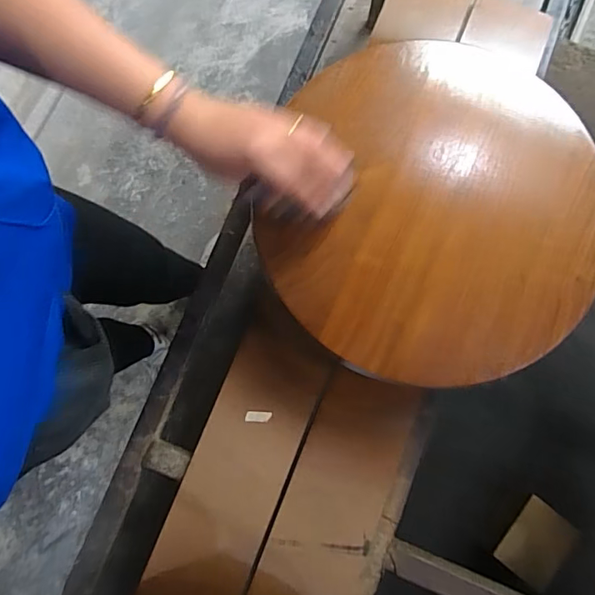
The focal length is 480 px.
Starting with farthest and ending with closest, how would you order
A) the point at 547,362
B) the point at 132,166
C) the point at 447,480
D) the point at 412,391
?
the point at 132,166, the point at 547,362, the point at 447,480, the point at 412,391

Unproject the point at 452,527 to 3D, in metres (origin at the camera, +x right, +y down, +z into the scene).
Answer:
(0.275, 0.407, 0.878)

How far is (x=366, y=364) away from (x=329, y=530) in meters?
0.218

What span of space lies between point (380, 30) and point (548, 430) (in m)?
0.807

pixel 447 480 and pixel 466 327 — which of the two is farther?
pixel 447 480

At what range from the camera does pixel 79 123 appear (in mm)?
1460

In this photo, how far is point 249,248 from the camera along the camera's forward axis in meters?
0.991

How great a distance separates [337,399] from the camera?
0.617 meters

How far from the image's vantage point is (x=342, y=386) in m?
0.623

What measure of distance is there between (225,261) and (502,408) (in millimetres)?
634

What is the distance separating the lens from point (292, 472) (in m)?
0.596

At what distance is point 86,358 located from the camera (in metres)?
0.515

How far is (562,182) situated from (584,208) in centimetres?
4.0

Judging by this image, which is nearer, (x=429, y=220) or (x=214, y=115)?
(x=214, y=115)

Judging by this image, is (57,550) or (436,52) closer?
(436,52)

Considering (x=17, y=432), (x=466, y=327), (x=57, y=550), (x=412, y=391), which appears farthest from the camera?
(x=57, y=550)

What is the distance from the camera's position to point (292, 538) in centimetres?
59.0

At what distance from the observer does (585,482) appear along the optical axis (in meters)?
0.923

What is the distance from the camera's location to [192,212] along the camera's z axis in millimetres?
1425

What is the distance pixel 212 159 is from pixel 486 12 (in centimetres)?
51.2

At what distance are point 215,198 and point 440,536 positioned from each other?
103.9cm

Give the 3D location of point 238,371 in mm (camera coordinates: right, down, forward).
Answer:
(-76, 94, 627)

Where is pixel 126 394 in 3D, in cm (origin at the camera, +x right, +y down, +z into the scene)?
(-47.1, 26.5, 133.8)
